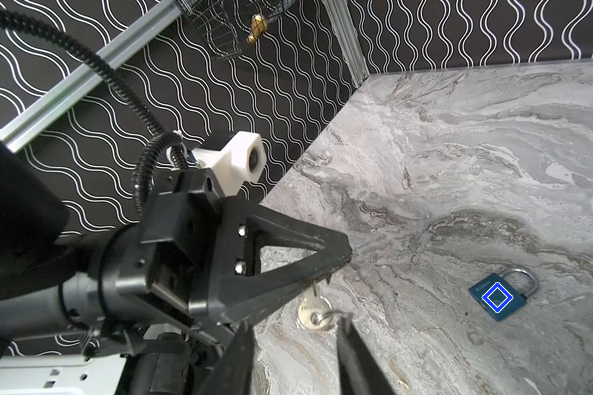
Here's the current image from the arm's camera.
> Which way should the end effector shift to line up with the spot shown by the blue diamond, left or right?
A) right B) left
A
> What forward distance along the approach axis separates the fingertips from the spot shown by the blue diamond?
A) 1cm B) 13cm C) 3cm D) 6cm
B
